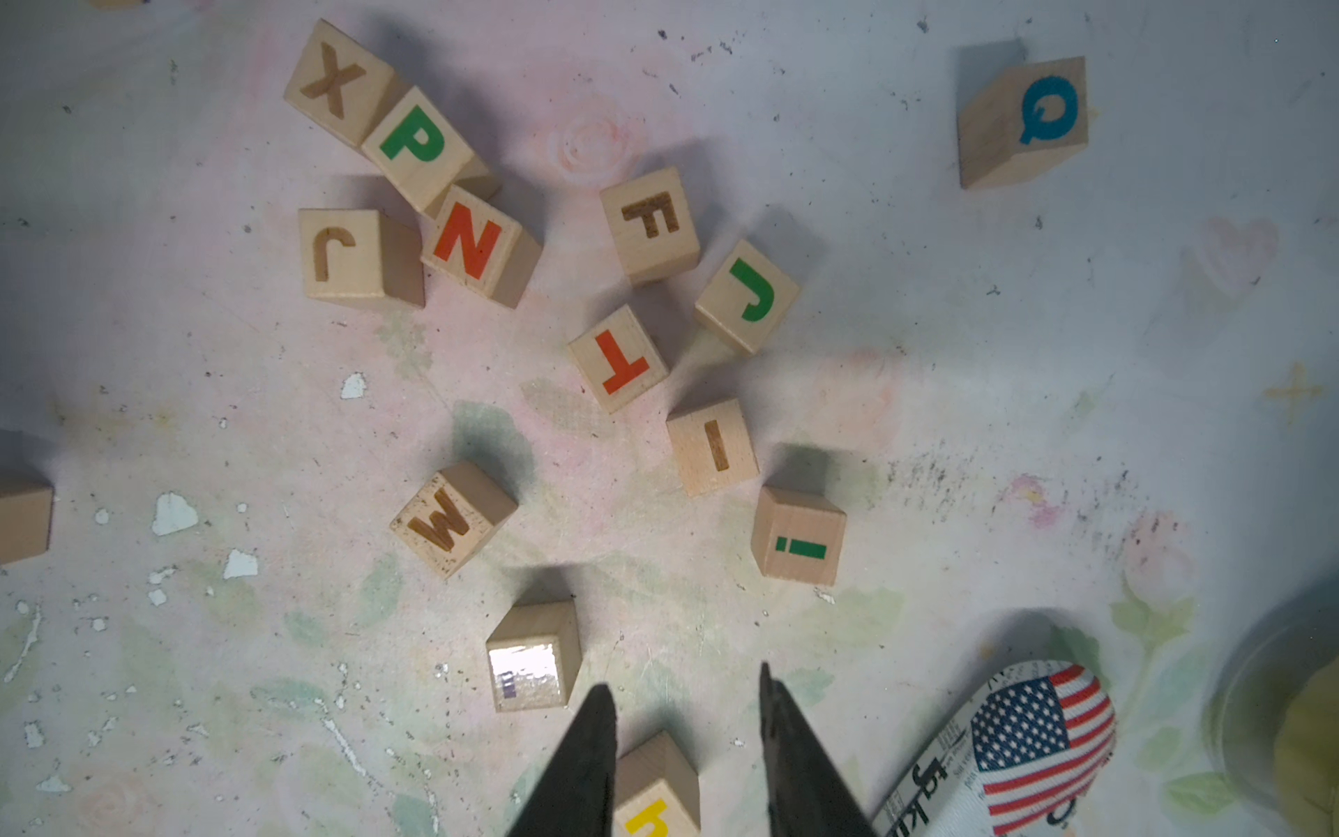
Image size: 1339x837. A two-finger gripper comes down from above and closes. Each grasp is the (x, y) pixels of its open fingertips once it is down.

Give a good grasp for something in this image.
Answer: [[538, 557], [541, 723]]

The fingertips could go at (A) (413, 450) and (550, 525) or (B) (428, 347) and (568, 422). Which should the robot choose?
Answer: A

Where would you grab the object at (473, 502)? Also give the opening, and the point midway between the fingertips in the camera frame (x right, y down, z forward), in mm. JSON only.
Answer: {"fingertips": [[422, 466], [511, 555]], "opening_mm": 52, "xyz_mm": [-92, 32, 206]}

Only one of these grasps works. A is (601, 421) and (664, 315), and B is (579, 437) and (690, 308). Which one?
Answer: A

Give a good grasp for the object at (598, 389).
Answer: [[573, 397], [674, 326]]

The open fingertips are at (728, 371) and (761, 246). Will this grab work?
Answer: Yes

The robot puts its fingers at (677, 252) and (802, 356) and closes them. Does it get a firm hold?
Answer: No

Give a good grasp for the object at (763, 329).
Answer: [[700, 367], [774, 244]]

